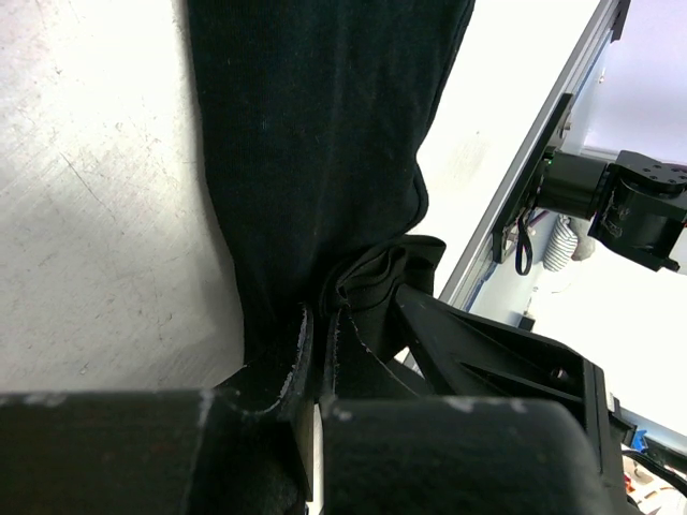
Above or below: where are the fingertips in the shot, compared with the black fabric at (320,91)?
below

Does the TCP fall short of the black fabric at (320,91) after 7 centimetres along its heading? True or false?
false

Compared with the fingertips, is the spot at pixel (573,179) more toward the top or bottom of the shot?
top

